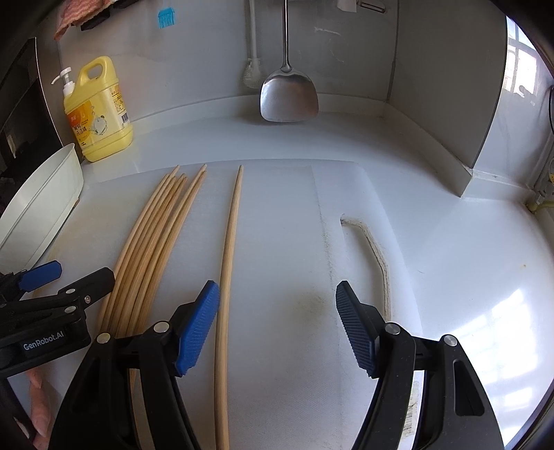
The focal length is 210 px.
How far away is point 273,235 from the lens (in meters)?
0.160

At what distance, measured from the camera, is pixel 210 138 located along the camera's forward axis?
29.9 centimetres

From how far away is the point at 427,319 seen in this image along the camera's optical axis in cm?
12.0

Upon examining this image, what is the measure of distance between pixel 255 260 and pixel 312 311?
0.053 m

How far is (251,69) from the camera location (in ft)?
0.970

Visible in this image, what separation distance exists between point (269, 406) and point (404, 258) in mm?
148

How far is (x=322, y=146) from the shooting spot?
0.876 ft

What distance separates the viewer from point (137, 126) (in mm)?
351

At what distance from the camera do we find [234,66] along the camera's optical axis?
301 mm

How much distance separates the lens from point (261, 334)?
115 millimetres

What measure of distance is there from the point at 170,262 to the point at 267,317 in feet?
0.276

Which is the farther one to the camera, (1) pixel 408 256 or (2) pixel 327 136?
(2) pixel 327 136

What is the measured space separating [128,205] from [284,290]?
19.2cm

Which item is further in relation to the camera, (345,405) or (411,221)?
(411,221)

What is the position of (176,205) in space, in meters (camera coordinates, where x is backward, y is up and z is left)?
(-0.182, 0.029, 0.096)

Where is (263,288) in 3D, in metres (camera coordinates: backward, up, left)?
(-0.133, -0.033, 0.010)

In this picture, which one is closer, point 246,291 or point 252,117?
point 246,291
